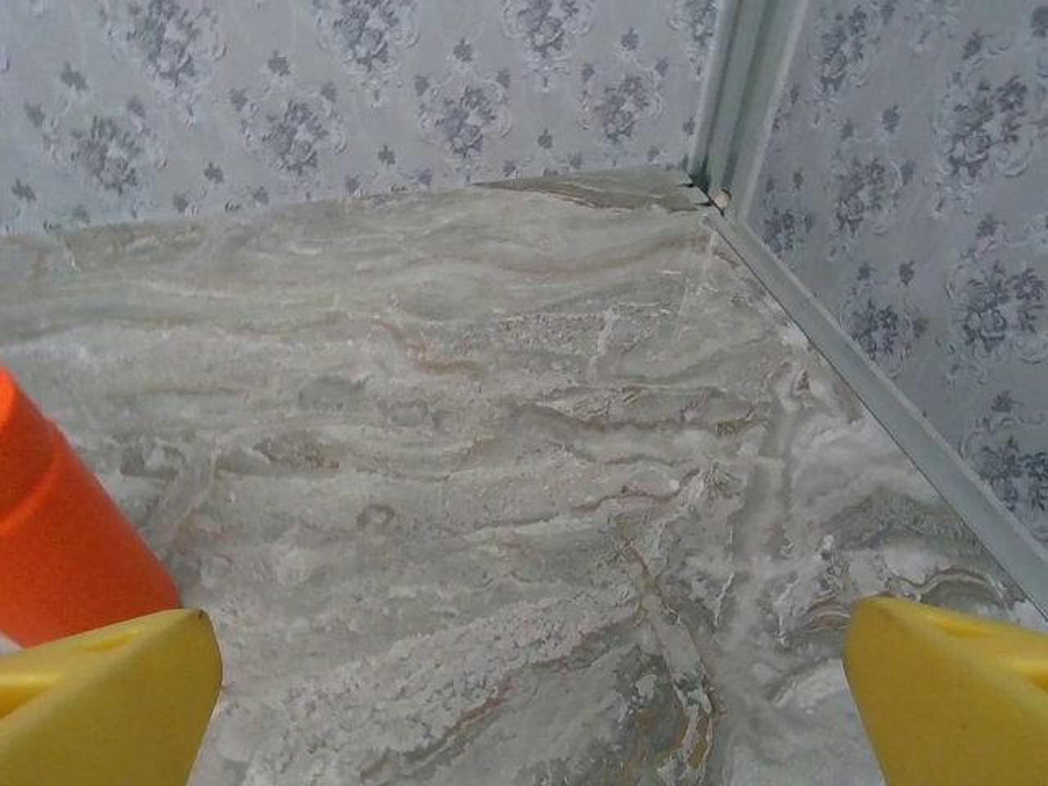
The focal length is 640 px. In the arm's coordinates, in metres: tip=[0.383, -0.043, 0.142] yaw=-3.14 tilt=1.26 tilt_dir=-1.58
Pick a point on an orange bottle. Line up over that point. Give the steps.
Orange bottle: at (66, 524)
Going straight down, the gripper lands: below the image
Error right in the image: about -0.121 m
Error up in the image: about 0.055 m
Image right, in the arm's axes = (cos(yaw), sin(yaw)) = (cos(-3.14), sin(-3.14)) = (-1.000, -0.002)
Image up, in the arm's axes = (-sin(yaw), cos(yaw)) = (0.002, -1.000)
Move = error right * image right + error up * image up = -0.121 * (-1.000, -0.002) + 0.055 * (0.002, -1.000) = (0.121, -0.055) m
Goal = tip + move = (0.383, -0.043) + (0.121, -0.055) = (0.504, -0.098) m
Length of the move = sqrt(0.121^2 + (-0.055)^2) = 0.133 m
Lined up before the move (within 0.02 m)? 0.133 >= 0.02, so no
